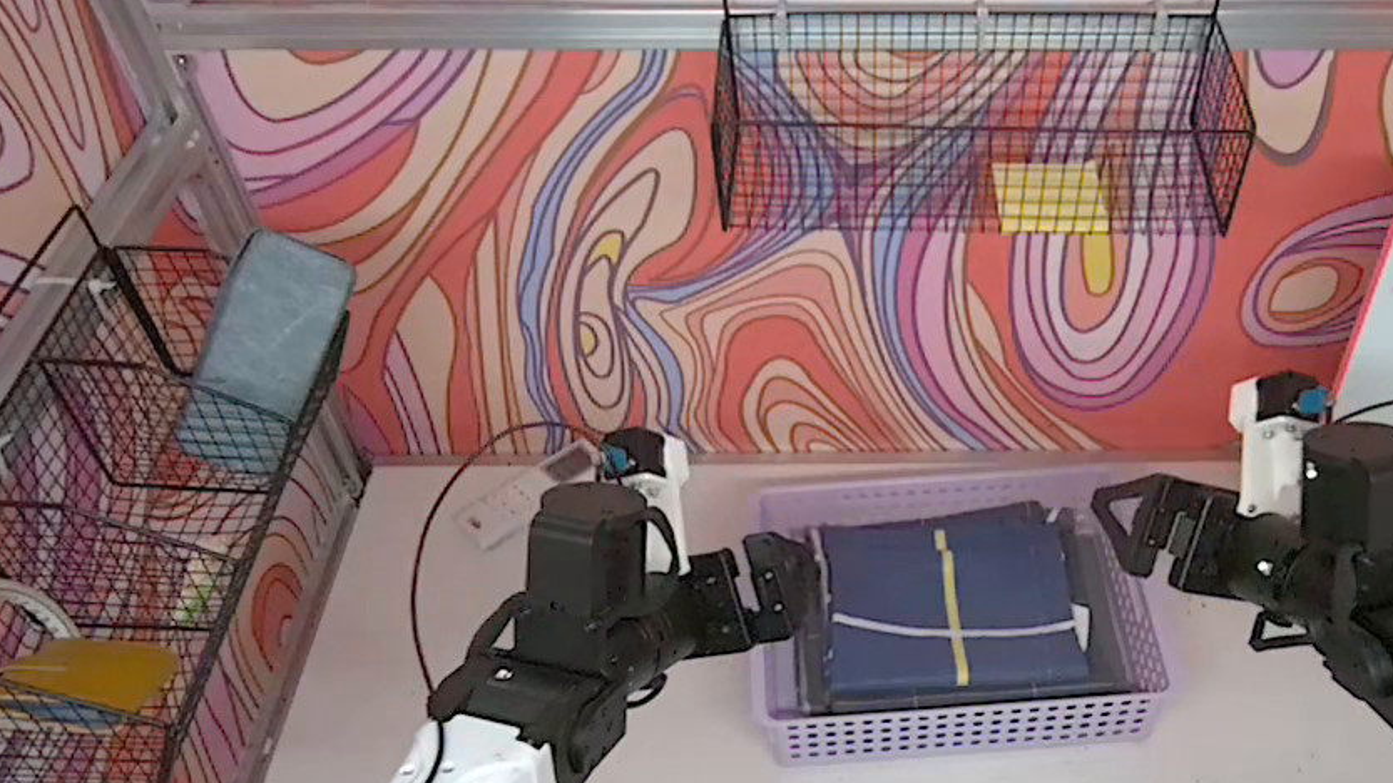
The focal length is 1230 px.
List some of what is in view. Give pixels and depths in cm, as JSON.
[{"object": "grey blue sponge block", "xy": [281, 310], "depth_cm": 82.2}]
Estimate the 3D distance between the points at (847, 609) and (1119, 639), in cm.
24.2
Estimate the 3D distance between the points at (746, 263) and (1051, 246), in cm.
27.3
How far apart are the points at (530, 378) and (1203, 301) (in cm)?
64.6
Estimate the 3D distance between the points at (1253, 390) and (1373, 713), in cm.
22.7
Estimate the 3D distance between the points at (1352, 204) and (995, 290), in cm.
31.5
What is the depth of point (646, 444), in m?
0.74
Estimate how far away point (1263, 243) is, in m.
1.09
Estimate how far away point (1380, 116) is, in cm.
100.2
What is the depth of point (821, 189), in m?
1.04
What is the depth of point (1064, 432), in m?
1.24
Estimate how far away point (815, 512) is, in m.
1.15
